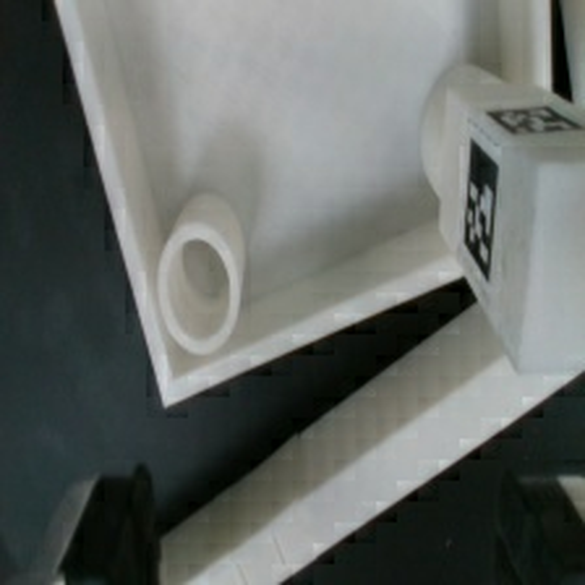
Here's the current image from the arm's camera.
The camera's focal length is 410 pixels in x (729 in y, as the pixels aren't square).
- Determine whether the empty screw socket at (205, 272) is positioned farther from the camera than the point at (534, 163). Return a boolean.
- True
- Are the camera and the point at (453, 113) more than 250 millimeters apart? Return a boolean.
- False
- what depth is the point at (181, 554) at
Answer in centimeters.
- 21.5 centimeters.
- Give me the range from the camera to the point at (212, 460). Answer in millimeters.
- 224 millimeters.
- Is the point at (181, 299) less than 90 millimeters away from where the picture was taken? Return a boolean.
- False
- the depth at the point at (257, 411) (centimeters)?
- 21.7 centimeters.
